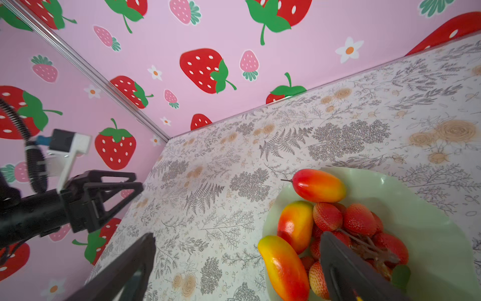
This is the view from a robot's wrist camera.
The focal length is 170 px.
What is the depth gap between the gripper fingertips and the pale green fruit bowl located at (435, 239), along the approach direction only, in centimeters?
Around 5.8 centimeters forward.
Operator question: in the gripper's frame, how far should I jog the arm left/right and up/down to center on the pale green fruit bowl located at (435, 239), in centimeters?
Shift 21.8 centimeters to the right and 8.1 centimeters down.
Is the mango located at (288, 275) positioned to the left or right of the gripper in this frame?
Right, that's it.
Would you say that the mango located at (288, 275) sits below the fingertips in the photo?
Yes.
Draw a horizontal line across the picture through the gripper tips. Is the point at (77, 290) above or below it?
The point at (77, 290) appears below the gripper tips in the picture.
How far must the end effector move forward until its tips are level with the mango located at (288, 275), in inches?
Approximately 2.2 inches.
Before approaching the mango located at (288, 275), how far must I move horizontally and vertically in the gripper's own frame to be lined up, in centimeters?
Aligning the claw with the mango located at (288, 275) in the end effector's frame takes 6.3 centimeters to the right and 13.6 centimeters down.
